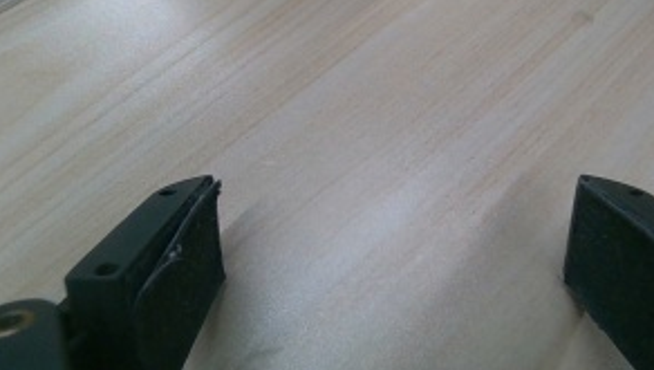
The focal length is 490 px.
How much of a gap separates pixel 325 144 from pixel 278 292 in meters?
0.038

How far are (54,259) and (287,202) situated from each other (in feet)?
0.173

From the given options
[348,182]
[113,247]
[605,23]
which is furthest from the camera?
[605,23]

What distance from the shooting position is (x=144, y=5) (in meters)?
0.145

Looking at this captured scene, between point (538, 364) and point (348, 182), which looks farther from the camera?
point (348, 182)

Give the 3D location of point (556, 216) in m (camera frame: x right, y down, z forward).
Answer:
(0.053, 0.007, 0.111)

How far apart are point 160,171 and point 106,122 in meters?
0.022

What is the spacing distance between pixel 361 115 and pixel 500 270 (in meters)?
0.051

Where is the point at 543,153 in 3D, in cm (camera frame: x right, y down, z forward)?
(5.4, -0.8, 11.8)

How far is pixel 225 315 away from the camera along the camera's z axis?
0.103 metres

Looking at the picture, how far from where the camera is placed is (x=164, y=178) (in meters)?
0.118

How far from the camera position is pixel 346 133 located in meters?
0.123

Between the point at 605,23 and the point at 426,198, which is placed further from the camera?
the point at 605,23

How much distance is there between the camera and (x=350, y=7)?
0.143 meters

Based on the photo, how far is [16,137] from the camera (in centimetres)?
12.5

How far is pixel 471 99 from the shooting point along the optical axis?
12.7 cm

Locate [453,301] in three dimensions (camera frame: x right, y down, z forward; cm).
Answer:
(2.7, 2.5, 10.3)

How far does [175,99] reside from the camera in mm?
129

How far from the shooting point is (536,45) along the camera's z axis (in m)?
0.135

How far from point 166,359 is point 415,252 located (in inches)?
2.26

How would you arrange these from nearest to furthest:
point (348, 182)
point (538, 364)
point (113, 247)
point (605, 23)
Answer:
point (113, 247) → point (538, 364) → point (348, 182) → point (605, 23)

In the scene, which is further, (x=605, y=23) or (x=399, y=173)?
(x=605, y=23)

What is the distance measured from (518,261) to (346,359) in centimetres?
4.3
